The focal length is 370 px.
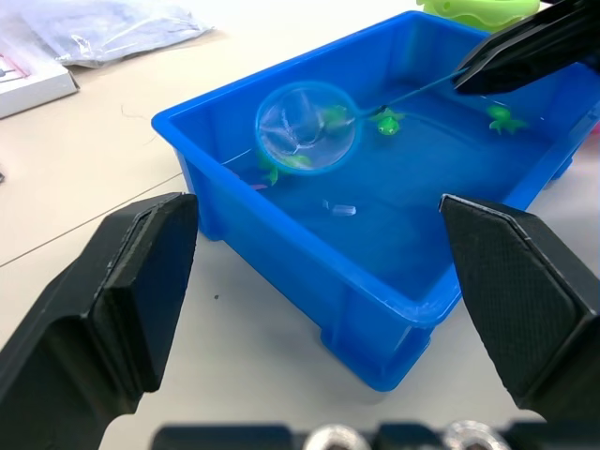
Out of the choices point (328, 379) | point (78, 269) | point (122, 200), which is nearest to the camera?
point (78, 269)

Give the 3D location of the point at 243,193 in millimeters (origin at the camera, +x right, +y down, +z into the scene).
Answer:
(-27, -15, 178)

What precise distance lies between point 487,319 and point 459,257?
0.017 metres

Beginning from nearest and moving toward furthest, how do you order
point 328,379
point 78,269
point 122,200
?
point 78,269, point 328,379, point 122,200

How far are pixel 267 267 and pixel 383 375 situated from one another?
86mm

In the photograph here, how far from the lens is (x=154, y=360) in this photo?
6.7cm

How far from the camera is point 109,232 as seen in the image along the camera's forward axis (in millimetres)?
67

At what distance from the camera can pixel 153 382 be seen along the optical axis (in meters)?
0.069

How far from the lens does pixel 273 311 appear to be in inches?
8.62

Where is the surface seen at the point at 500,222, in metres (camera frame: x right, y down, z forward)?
(0.040, 0.000, 0.072)

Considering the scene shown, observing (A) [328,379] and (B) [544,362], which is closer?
(B) [544,362]

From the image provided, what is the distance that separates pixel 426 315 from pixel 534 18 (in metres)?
0.195

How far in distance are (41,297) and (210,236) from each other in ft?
0.632

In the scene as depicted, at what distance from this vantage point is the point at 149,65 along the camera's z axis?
44.9 centimetres

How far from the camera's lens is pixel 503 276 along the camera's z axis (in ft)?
0.233

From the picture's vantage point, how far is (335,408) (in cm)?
18.1

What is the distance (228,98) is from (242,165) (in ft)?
0.166

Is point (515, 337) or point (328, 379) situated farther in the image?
point (328, 379)

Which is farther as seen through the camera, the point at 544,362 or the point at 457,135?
the point at 457,135

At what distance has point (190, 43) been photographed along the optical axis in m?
0.494

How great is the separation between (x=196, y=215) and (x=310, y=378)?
0.131m

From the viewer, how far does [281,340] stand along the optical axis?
206 millimetres

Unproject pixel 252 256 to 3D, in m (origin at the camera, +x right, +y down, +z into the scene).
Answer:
(-0.028, 0.020, 0.227)
